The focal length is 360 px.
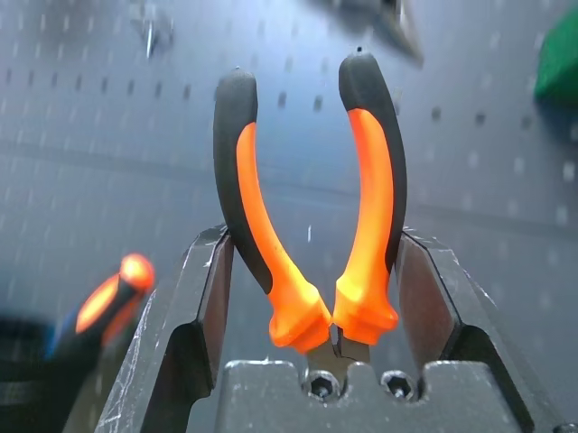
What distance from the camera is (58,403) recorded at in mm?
179

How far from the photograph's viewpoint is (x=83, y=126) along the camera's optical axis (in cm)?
29.5

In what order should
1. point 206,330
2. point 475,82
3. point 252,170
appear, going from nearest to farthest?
point 206,330 → point 252,170 → point 475,82

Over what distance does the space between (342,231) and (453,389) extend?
0.533ft

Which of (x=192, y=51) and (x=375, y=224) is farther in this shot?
(x=192, y=51)

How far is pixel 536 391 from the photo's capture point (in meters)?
0.069

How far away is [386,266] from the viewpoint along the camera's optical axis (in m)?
0.117

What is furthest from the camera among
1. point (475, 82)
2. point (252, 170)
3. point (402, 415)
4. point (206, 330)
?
point (475, 82)

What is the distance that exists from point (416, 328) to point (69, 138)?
1.004ft

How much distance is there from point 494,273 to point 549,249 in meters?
0.032

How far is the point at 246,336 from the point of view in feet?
0.769

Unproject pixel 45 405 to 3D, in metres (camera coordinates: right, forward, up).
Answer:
(-0.118, 0.174, -0.095)

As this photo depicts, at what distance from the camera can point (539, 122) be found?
211mm

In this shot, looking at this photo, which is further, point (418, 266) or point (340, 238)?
point (340, 238)

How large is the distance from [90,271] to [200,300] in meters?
0.225

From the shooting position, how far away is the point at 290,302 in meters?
0.116

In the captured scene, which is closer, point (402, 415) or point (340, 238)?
point (402, 415)

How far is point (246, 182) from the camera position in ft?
0.371

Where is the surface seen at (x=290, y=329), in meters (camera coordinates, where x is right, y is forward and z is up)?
(0.002, 0.116, -0.038)

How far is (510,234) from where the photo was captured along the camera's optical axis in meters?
0.202

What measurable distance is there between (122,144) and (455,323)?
0.272 m

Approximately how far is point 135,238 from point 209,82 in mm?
130

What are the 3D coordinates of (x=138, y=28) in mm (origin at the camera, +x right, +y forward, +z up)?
(-123, 298, 155)
